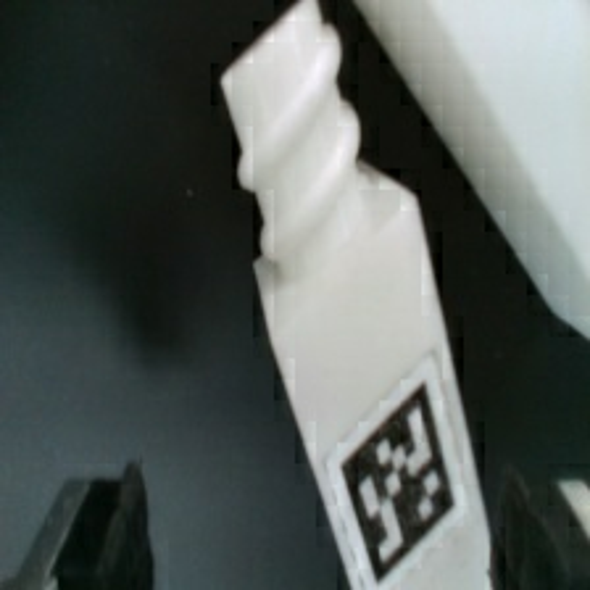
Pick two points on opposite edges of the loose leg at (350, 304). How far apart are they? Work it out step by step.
Physical span ≈ 3.4 cm
Opposite edges: (268, 323), (435, 286)
Span in the image = √((435 − 268)² + (323 − 286)²) = 171 px
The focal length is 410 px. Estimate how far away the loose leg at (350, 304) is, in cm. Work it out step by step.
Distance from the camera = focal length × physical span / span in the image = 410 × 3.4 / 171 = 8.2 cm
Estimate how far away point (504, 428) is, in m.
0.13
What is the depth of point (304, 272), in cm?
8.3
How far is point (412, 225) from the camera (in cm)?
8.0
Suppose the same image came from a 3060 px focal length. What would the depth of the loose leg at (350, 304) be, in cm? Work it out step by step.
Distance from the camera = focal length × physical span / span in the image = 3060 × 3.4 / 171 = 60.8 cm
